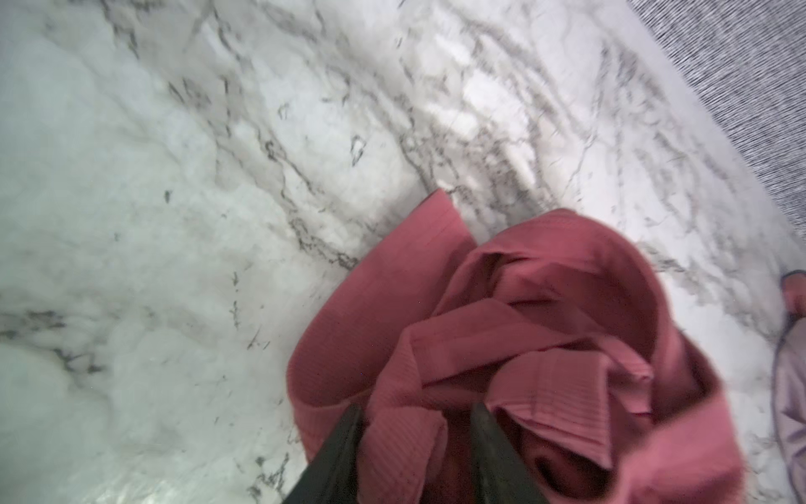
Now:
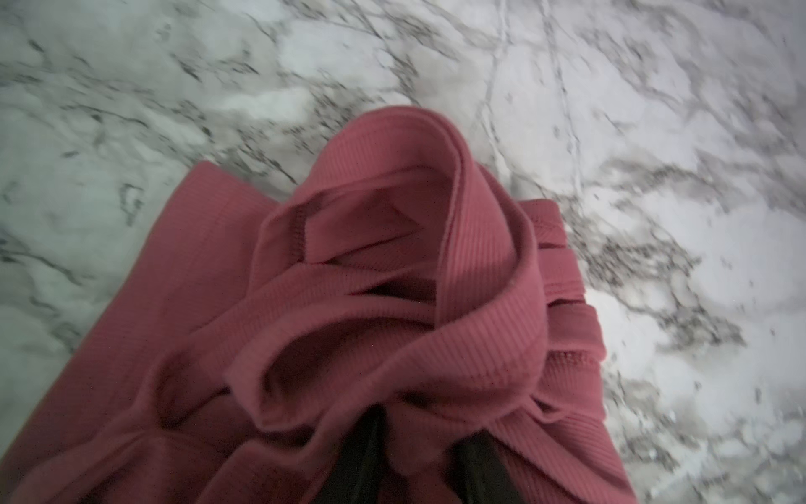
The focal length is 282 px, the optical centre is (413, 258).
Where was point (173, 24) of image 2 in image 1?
[404, 39]
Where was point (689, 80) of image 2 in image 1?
[690, 207]
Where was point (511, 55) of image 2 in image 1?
[595, 147]
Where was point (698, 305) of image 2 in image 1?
hidden
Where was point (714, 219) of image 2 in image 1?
[693, 306]
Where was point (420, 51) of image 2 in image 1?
[544, 121]
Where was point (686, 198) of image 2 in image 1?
[679, 285]
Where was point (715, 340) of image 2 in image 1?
hidden
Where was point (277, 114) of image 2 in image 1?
[456, 127]
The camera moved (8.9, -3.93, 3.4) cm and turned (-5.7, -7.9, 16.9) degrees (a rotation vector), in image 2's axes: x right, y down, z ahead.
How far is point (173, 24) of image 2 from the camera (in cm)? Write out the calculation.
Same point in image 1: (404, 39)
Lens distortion: small, but non-square pixels can throw off triangulation
Estimated depth ≈ 12.9 cm
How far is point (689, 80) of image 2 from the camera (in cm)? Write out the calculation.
Same point in image 1: (690, 207)
Lens distortion: small, but non-square pixels can throw off triangulation
Estimated depth ≈ 20.5 cm
